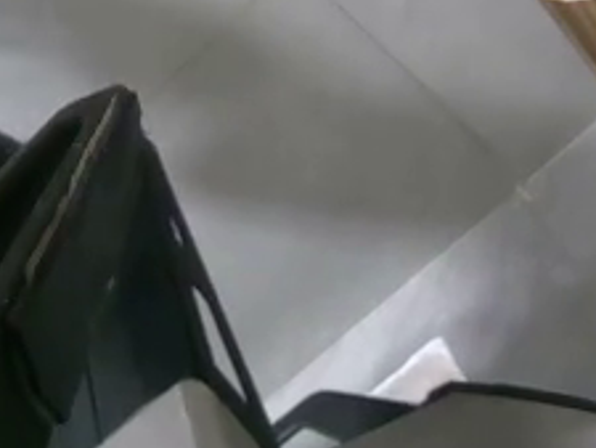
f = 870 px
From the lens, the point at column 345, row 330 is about 39.6 inches away.
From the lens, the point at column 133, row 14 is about 25.9 inches away.
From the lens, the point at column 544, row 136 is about 32.6 inches away.
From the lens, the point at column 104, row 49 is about 26.7 inches away.
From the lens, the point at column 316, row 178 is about 32.2 inches away.
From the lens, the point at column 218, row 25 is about 26.6 inches away.
